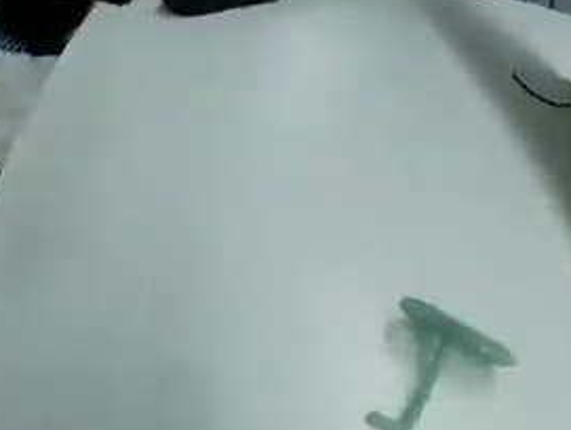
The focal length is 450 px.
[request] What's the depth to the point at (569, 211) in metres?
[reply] About 0.198 metres
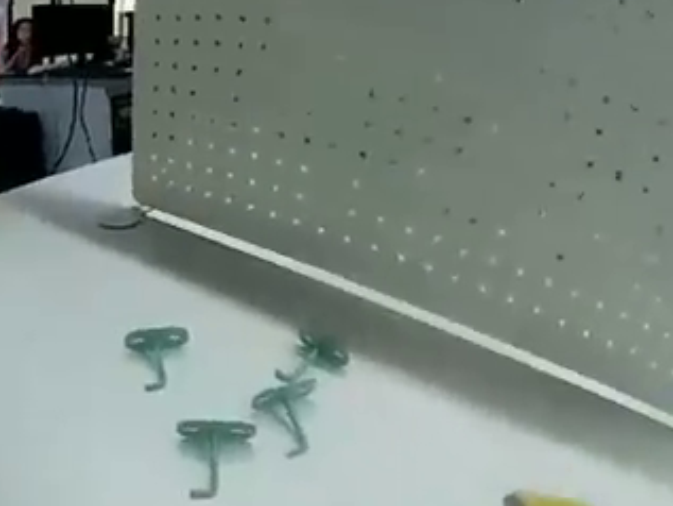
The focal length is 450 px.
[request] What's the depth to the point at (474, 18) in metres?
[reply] About 0.296 metres
